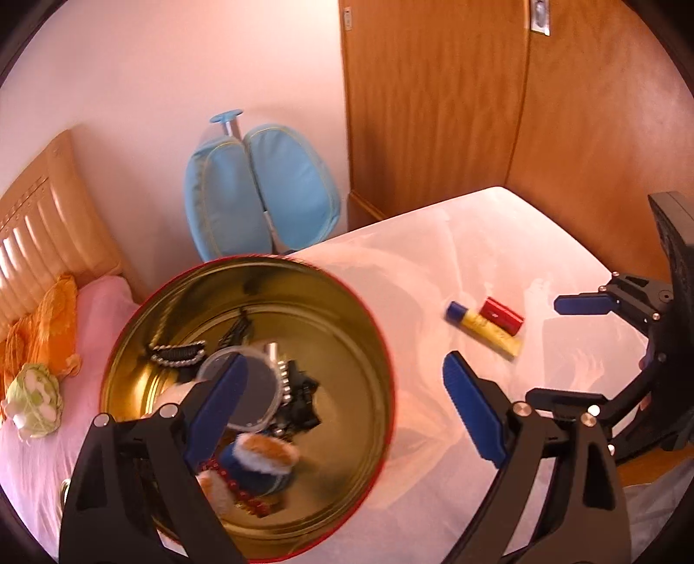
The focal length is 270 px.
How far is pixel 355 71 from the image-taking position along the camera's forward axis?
0.758m

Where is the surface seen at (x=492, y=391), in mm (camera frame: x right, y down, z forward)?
(52, 38, 78)

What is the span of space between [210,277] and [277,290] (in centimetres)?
7.6

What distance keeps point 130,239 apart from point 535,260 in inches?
50.12

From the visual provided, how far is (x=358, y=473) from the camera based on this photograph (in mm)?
186

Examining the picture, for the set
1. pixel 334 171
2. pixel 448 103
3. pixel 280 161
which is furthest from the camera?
pixel 334 171

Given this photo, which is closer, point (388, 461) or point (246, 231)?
point (388, 461)

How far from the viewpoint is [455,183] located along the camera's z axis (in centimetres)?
64.8

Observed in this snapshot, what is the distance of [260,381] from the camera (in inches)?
8.03

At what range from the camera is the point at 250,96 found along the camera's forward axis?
28.71 inches

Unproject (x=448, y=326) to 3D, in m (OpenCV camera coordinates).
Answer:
(0.116, 0.047, 0.282)

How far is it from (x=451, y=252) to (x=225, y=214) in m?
0.545

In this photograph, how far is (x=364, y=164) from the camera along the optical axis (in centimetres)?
102.8

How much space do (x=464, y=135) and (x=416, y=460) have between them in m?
0.670

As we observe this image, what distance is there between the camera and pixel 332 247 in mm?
379

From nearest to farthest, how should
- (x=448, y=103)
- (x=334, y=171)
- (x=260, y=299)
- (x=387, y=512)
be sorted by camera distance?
1. (x=387, y=512)
2. (x=260, y=299)
3. (x=448, y=103)
4. (x=334, y=171)

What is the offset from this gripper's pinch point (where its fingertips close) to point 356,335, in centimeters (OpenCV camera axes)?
(1.1, 1.5, 13.0)

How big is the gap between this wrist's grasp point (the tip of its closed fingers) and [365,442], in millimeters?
129

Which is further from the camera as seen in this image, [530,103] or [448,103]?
[448,103]

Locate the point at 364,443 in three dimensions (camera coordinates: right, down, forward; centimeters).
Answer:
(1.7, 13.9, 20.5)

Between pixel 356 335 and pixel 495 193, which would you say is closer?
pixel 356 335

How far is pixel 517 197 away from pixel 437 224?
255 mm

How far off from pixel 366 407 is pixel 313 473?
0.260ft

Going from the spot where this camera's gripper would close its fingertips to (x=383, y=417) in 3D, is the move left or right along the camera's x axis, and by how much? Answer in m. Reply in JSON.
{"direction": "right", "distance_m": 0.034}

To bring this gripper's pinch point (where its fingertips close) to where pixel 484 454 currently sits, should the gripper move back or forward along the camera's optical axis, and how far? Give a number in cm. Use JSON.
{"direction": "back", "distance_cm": 6.4}

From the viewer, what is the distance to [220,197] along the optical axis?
0.596m

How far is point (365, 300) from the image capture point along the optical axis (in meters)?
0.313
